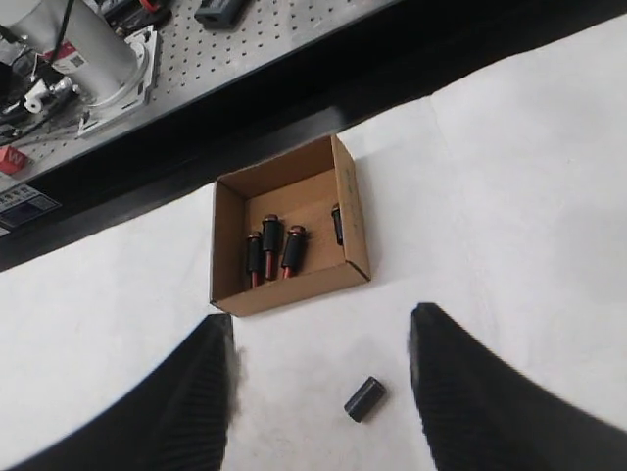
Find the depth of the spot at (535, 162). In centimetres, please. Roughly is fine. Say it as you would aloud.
forty-two centimetres
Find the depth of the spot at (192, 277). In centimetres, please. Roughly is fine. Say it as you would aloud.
fifty-five centimetres
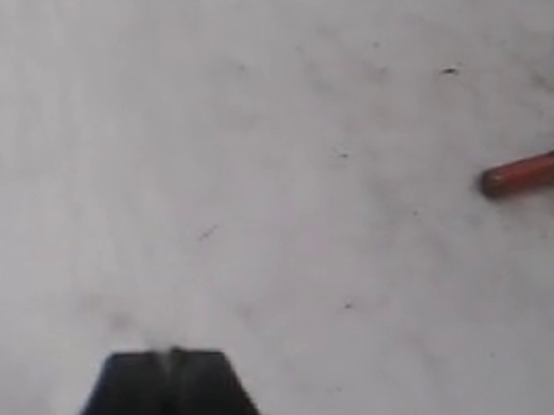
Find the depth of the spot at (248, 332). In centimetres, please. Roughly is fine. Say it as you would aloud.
twenty-nine centimetres
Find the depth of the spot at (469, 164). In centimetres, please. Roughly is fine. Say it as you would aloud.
thirty-six centimetres
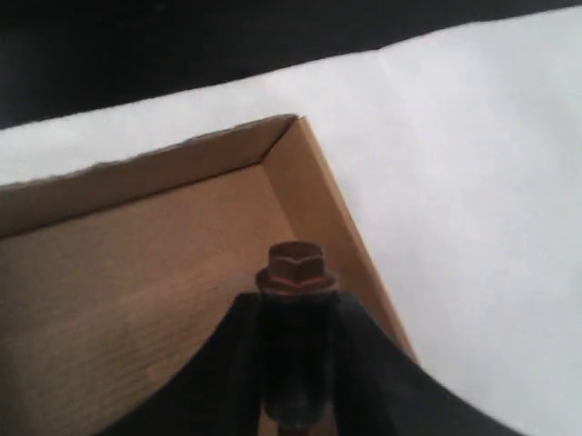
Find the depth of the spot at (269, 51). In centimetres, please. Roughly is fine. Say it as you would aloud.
twenty-three centimetres
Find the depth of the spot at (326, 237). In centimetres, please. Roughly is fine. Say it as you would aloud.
eighteen centimetres
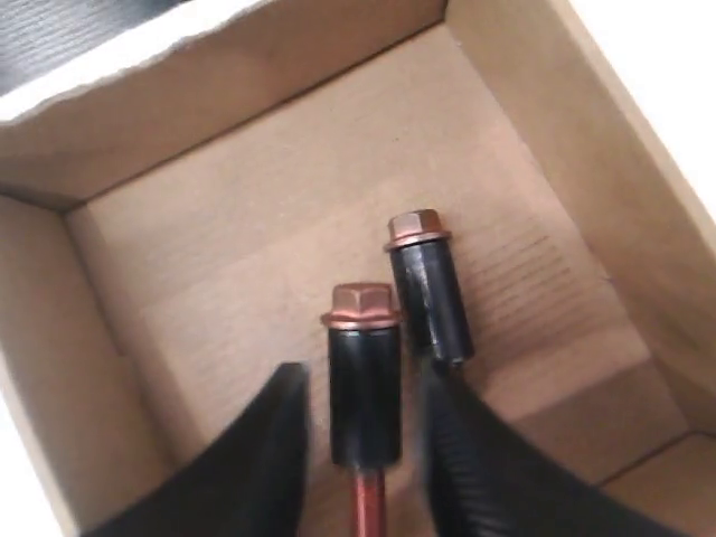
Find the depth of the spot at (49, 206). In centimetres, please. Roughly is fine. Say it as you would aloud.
sixteen centimetres
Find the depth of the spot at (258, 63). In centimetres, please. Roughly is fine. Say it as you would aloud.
fifteen centimetres
